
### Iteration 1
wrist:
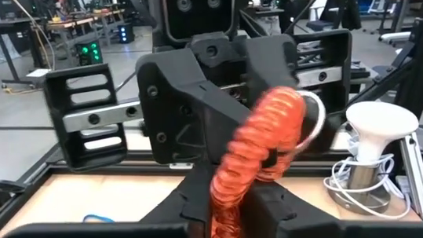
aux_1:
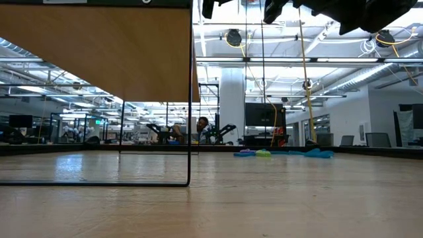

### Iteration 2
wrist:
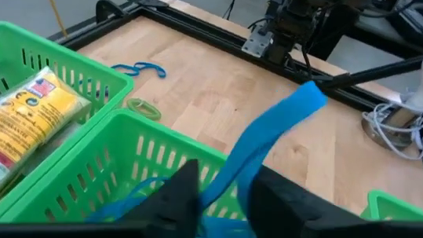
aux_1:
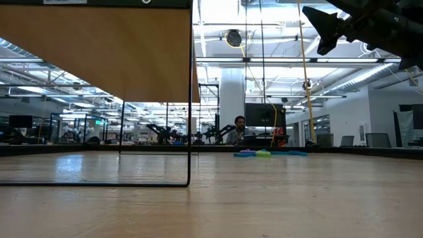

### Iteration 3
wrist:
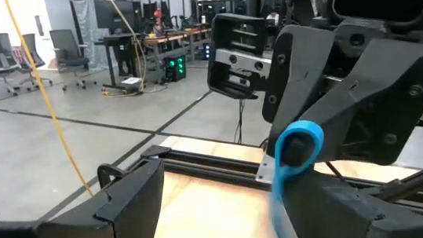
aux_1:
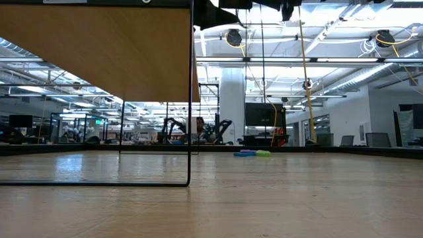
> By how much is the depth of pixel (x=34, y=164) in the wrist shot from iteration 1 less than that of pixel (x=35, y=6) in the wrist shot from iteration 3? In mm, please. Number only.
2849
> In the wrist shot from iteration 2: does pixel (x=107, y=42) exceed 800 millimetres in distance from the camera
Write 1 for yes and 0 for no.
0
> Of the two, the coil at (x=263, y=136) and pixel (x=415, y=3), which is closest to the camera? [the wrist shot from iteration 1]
coil at (x=263, y=136)
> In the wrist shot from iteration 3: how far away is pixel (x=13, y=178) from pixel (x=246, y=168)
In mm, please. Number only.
2355
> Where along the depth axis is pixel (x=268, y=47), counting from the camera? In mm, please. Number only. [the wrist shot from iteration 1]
136
